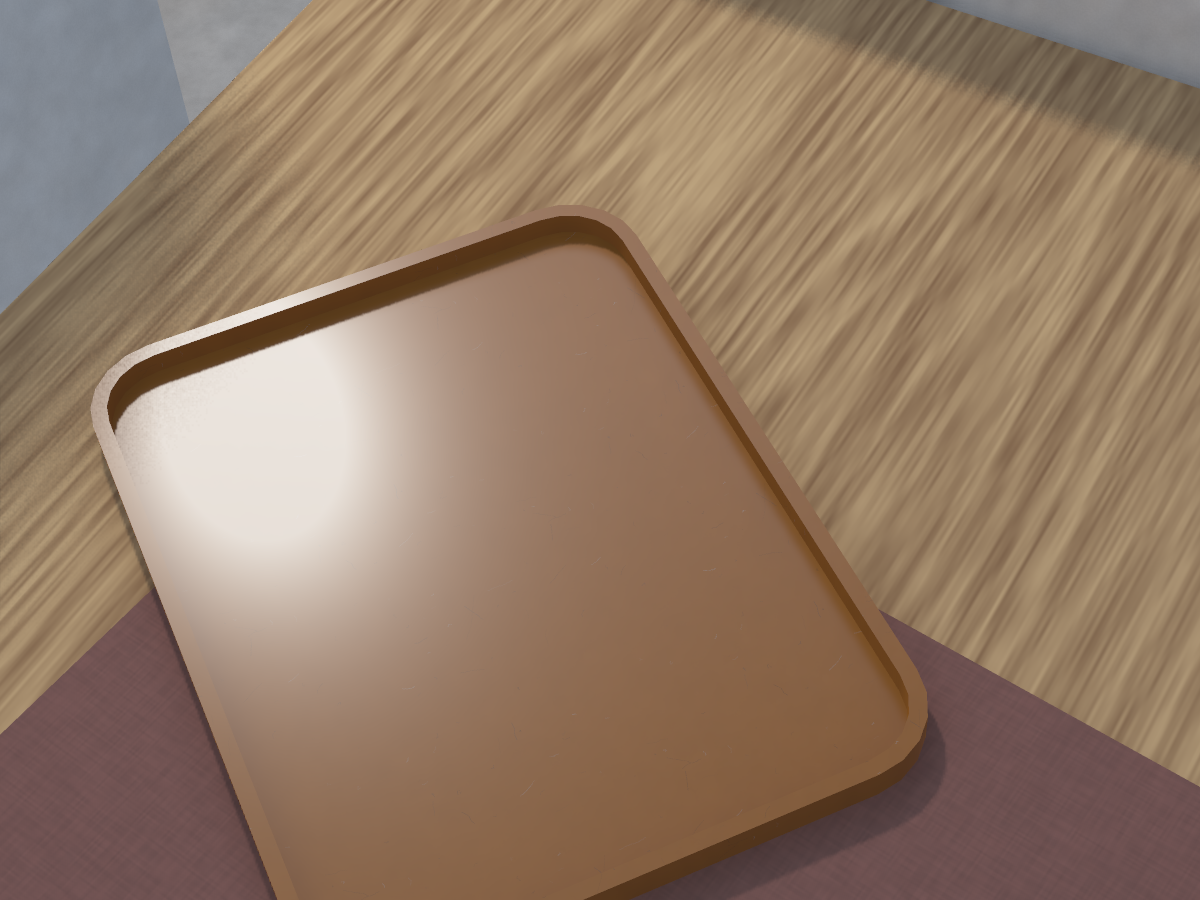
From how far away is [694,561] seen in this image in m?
0.746

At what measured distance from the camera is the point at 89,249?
85.9cm

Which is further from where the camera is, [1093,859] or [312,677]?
[312,677]

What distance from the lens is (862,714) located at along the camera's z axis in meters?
0.705

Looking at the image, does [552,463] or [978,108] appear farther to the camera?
[978,108]

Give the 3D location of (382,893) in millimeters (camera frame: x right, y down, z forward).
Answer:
(-65, 133, 674)

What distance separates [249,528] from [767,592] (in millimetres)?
177

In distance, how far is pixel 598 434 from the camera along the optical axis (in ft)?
2.566

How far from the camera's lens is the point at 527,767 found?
69.9 cm

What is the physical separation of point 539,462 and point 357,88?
0.215m

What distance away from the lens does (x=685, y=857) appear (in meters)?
0.667

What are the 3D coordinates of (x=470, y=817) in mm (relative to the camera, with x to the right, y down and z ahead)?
(-40, 112, 689)

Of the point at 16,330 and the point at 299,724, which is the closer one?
the point at 299,724

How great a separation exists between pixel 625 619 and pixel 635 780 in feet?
0.198

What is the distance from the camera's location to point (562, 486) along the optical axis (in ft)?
2.521

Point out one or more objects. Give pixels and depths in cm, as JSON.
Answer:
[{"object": "tray", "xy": [499, 578], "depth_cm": 74.5}]

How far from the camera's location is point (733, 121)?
885 mm

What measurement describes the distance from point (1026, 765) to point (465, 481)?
212mm
